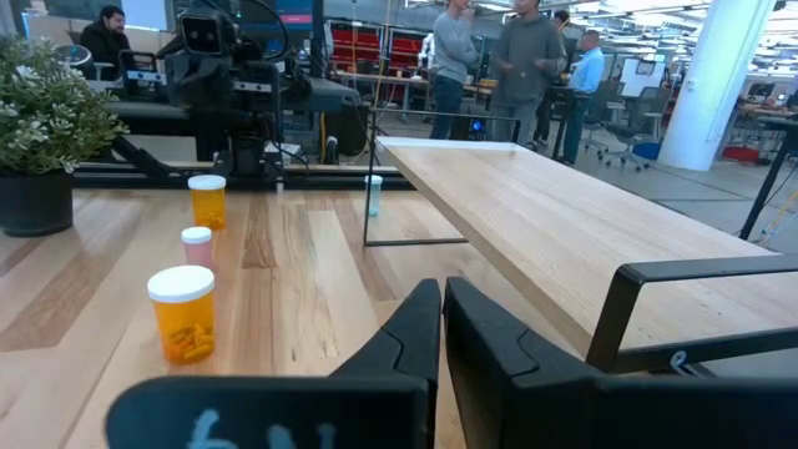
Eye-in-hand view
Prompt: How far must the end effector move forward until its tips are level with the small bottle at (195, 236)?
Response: 26.6 centimetres.

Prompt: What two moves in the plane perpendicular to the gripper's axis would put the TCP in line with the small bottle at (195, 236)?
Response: Move 21.2 centimetres to the left and 8.9 centimetres down.

